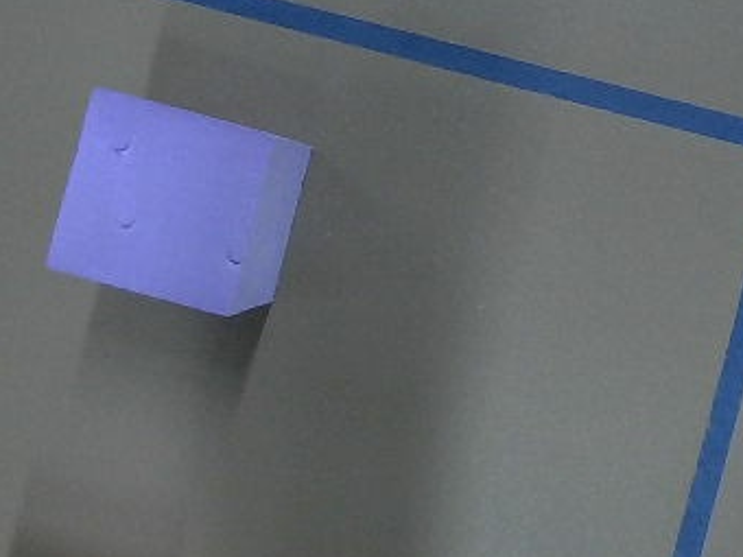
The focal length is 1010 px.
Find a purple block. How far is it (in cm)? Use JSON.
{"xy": [182, 199], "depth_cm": 32.1}
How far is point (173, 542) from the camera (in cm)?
38.2
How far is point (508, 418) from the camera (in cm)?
38.0
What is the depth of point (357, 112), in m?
0.382
